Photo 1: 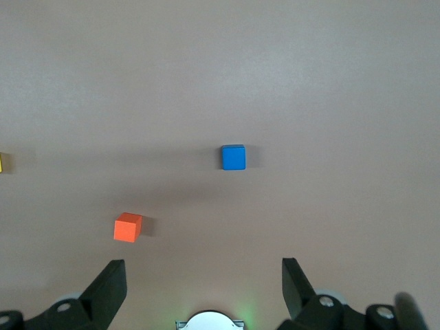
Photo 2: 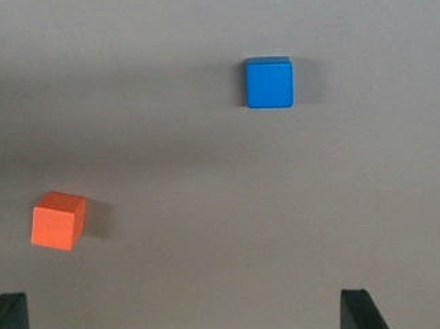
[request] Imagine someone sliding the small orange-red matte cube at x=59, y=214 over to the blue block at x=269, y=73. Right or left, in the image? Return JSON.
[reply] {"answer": "right"}
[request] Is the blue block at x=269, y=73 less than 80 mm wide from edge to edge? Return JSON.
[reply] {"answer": true}
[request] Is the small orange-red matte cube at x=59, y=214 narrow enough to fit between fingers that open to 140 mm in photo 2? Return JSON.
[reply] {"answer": true}
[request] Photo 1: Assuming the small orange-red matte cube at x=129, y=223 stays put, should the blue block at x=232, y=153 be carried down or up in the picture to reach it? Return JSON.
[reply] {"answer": "down"}
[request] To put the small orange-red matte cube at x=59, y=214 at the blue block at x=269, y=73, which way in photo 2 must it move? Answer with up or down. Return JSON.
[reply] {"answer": "up"}
